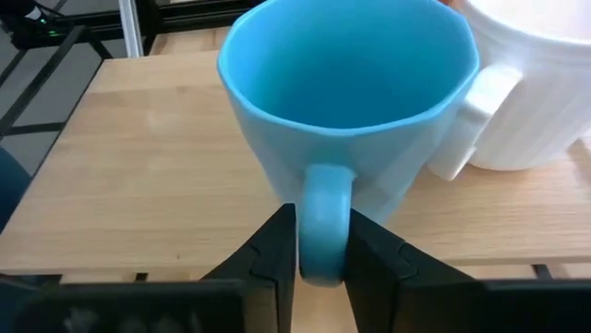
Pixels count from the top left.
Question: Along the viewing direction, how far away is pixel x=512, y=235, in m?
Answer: 0.156 m

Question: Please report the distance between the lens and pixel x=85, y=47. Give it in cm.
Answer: 26.8 cm

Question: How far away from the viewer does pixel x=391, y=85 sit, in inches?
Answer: 5.3 in

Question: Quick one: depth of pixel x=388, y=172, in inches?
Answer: 3.7 in

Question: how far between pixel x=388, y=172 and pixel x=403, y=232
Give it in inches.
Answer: 3.2 in

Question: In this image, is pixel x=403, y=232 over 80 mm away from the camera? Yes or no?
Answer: yes

